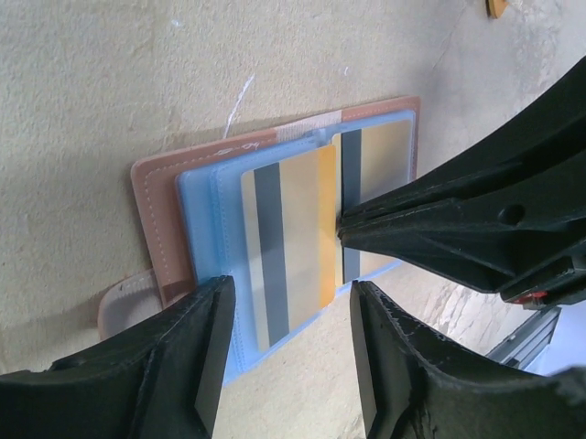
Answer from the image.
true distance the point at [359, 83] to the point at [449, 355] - 150 mm
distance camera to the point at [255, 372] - 204 mm
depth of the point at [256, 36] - 150 mm
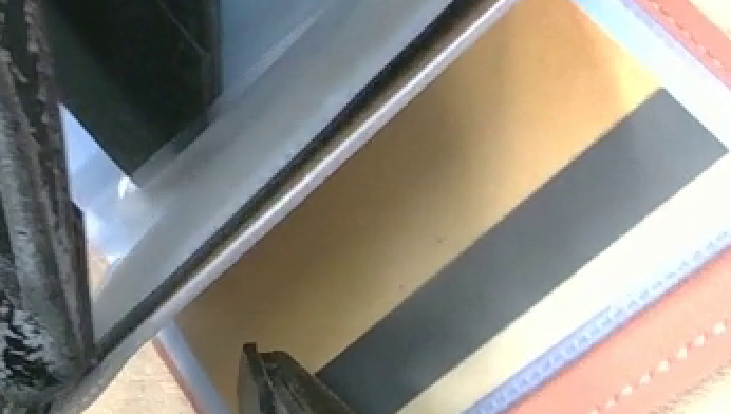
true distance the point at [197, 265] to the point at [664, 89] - 70 mm
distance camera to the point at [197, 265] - 114 mm
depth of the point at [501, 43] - 152 mm
